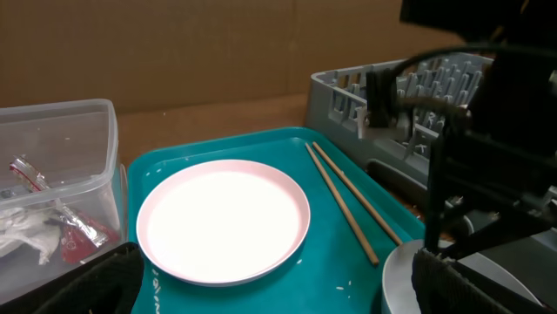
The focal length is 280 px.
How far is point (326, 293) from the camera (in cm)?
25.8
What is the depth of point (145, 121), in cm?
52.8
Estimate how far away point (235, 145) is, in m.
0.454
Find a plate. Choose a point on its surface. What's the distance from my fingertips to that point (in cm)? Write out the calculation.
Where the fingertips would meet: at (276, 258), depth ≈ 9.5 cm
Plate: at (223, 218), depth ≈ 32.4 cm
Forward = object depth - fingertip depth = 32.4 - 9.5 = 22.9 cm
Right of the fingertips ≈ -6.3 cm
Down from the fingertips ≈ 3.5 cm
Distance = √(forward² + right² + down²) = √(22.9² + (-6.3)² + 3.5²) = 24.0 cm
